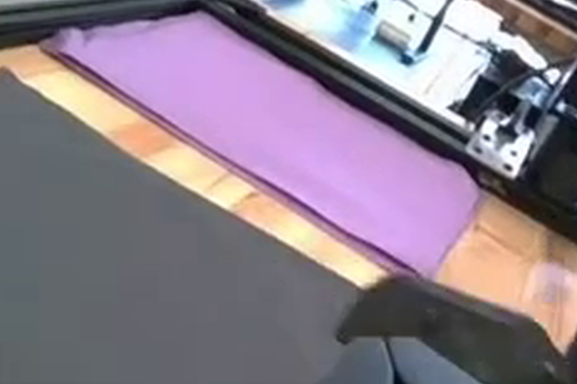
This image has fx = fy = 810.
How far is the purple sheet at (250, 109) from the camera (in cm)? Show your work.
True size ≈ 30.3 cm
Edge pixels: (113, 27), (458, 235)
Apparent size = √((458 - 113)² + (235 - 27)²) = 403 px
Distance = focal length × true size / apparent size = 810 × 30.3 / 403 = 60.9 cm
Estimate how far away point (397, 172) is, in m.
0.62
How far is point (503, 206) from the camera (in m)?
0.67
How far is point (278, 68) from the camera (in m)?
0.70
